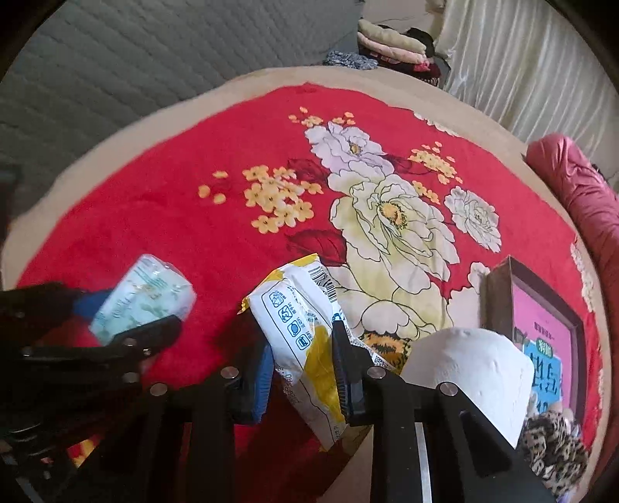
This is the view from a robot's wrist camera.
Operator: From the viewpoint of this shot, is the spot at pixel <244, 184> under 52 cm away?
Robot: Yes
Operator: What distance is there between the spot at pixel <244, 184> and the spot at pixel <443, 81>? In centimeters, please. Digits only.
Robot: 262.0
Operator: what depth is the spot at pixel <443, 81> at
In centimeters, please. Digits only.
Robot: 154.2
